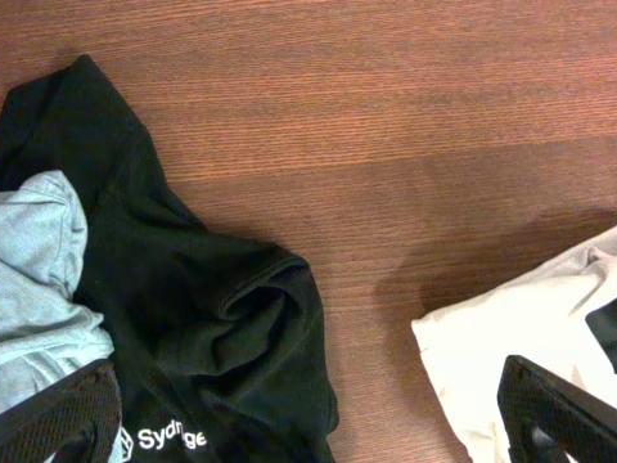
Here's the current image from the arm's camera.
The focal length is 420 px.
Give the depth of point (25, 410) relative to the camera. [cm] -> 6.9
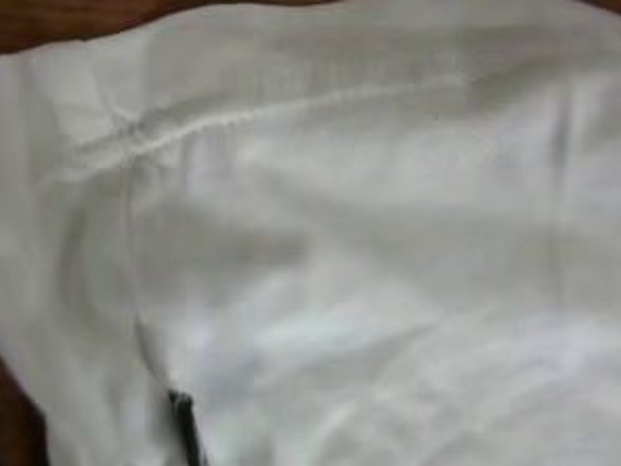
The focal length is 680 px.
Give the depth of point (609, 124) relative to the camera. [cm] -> 12.5
